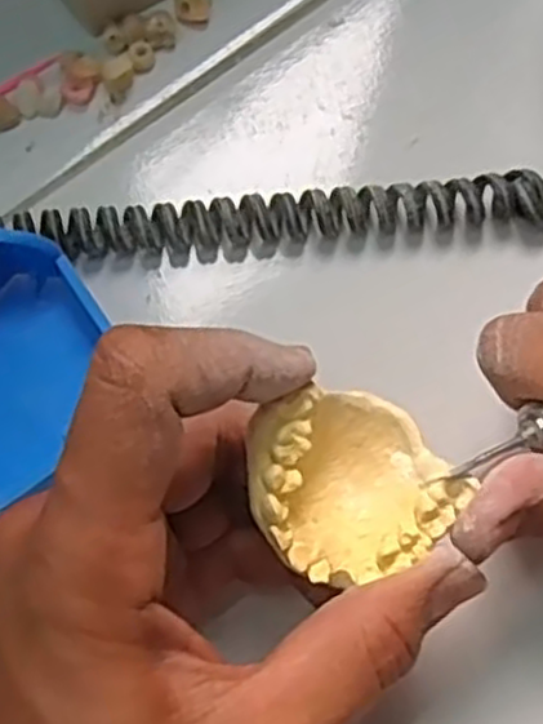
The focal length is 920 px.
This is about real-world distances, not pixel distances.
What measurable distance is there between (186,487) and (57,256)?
3.75 inches

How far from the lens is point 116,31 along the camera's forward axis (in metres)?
0.321

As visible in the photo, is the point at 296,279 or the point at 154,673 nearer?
the point at 154,673

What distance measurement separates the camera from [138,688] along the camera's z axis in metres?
0.197

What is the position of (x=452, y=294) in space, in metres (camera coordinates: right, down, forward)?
(0.060, -0.022, 0.306)

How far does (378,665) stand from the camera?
21.3 cm

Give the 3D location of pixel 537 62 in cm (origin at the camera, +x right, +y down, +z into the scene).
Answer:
(9.8, -11.0, 33.4)

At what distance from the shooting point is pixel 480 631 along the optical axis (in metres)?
0.275

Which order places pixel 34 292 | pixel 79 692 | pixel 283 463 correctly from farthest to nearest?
pixel 34 292
pixel 283 463
pixel 79 692

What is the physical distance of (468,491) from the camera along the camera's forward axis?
0.760 ft

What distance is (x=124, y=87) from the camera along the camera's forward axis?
323mm

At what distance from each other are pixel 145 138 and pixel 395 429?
0.469 feet

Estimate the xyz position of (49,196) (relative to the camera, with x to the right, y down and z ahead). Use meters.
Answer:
(-0.075, -0.056, 0.306)

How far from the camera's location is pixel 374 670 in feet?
0.698

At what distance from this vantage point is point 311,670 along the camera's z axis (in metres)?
0.210

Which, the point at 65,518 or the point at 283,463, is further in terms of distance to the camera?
the point at 283,463

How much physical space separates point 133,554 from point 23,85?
0.192 m

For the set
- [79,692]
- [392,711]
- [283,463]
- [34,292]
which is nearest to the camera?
[79,692]

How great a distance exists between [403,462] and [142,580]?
3.08 inches

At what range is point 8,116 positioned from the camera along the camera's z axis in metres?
0.316

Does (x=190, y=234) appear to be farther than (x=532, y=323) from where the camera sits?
Yes
